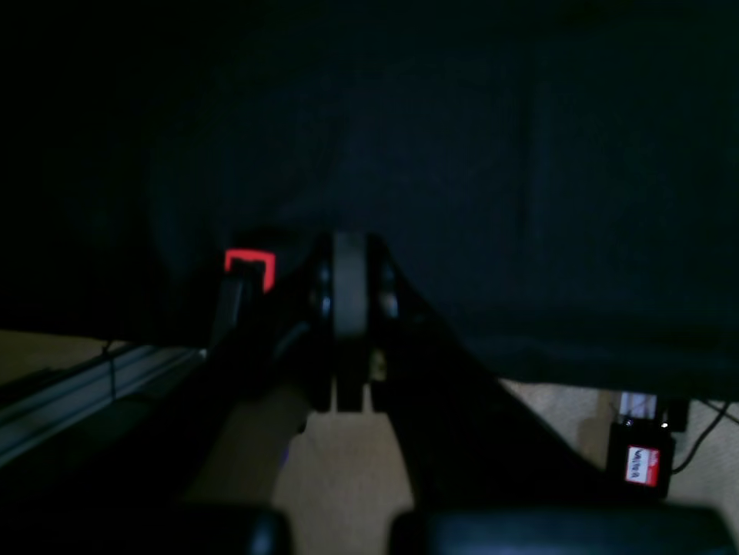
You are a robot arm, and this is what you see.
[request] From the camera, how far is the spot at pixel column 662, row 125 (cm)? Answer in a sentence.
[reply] The spot at pixel column 662, row 125 is at a depth of 18.7 cm.
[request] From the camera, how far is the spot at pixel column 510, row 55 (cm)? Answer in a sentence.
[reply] The spot at pixel column 510, row 55 is at a depth of 19.7 cm.
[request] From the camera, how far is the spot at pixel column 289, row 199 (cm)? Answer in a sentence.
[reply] The spot at pixel column 289, row 199 is at a depth of 23.4 cm.
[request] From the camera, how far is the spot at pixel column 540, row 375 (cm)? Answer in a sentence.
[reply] The spot at pixel column 540, row 375 is at a depth of 21.2 cm.
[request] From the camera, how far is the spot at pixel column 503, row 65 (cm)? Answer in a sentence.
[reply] The spot at pixel column 503, row 65 is at a depth of 19.8 cm.
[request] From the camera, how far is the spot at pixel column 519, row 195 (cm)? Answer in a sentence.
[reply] The spot at pixel column 519, row 195 is at a depth of 20.4 cm.
